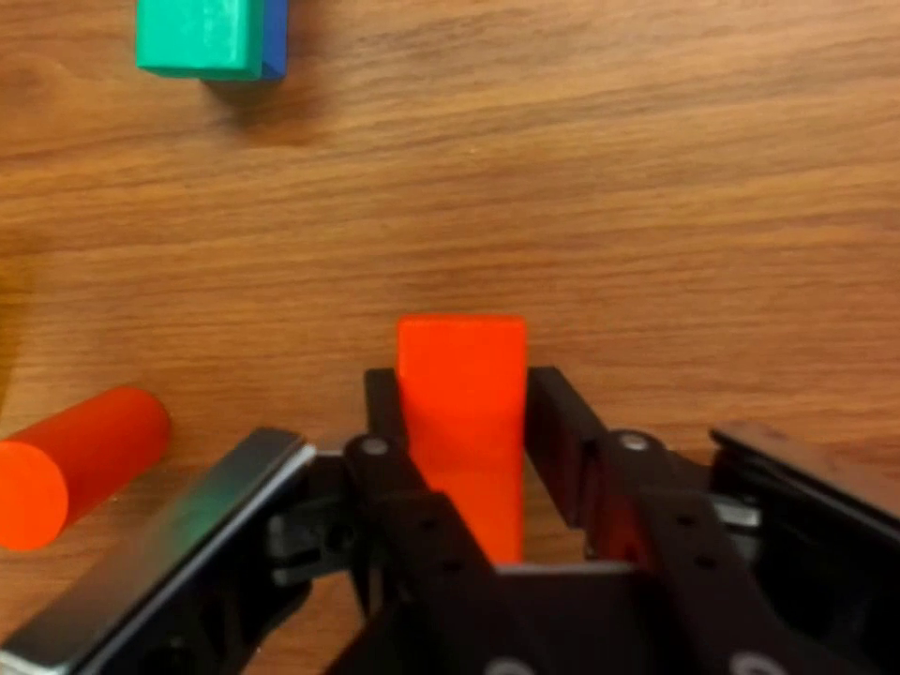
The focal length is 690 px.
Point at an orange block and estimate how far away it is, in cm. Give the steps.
Position in the image: (43, 474)
Edges: (46, 419), (89, 510)
Apparent size = sqrt((89 - 46)^2 + (510 - 419)^2) = 101 px
Physical size ≈ 2.8 cm
Distance = focal length * physical size / apparent size = 690 * 2.8 / 101 = 19.1 cm
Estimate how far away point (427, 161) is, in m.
0.21
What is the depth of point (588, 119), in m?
0.20
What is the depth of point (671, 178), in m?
0.19
